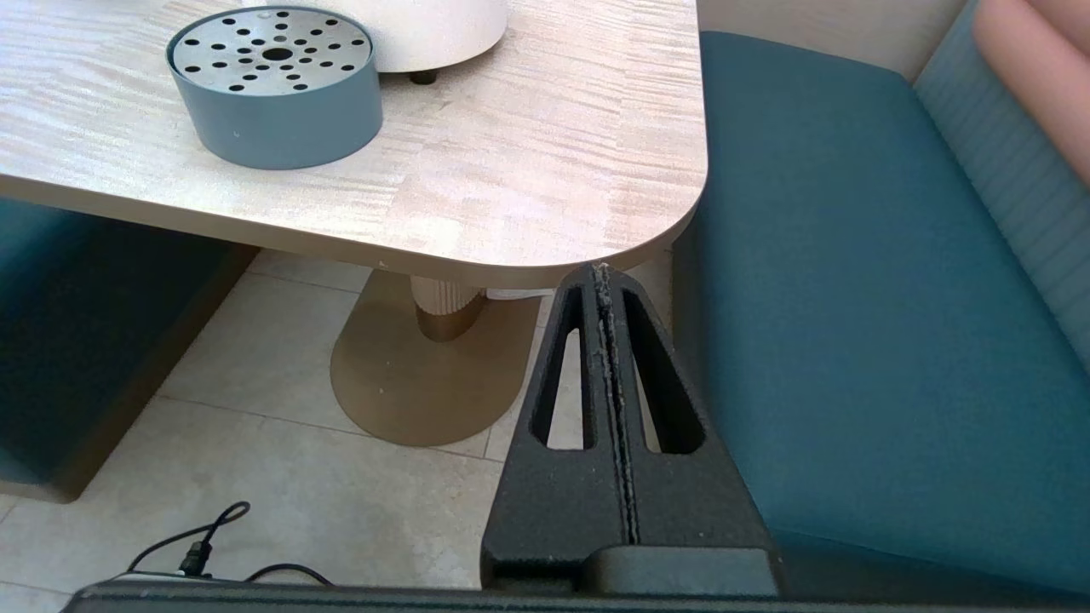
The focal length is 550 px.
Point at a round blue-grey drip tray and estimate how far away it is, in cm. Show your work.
Position in the image: (270, 62)
Endpoints: (184, 101), (376, 72)
Span in the image = sqrt((376 - 184)**2 + (101 - 72)**2) = 194 px
Actual span ~ 11.1 cm
Distance = focal length * actual span / span in the image = 550 * 11.1 / 194 = 31.5 cm
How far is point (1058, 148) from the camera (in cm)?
85.2
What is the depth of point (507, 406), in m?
1.068
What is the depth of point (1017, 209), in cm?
93.0
